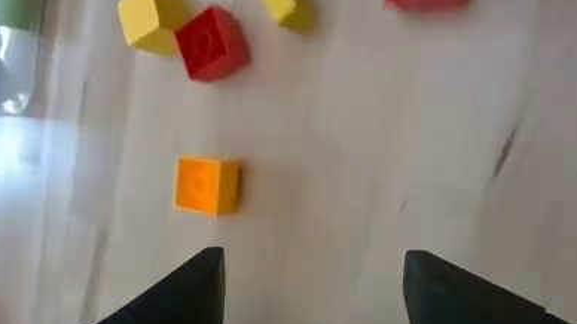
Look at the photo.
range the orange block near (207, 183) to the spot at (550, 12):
18.5cm
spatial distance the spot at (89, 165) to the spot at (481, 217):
27.2cm
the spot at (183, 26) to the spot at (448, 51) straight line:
14.5cm
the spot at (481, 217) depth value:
22.5cm
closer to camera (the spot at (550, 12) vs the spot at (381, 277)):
the spot at (550, 12)
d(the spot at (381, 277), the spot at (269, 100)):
11.6cm
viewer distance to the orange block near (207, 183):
27.3cm
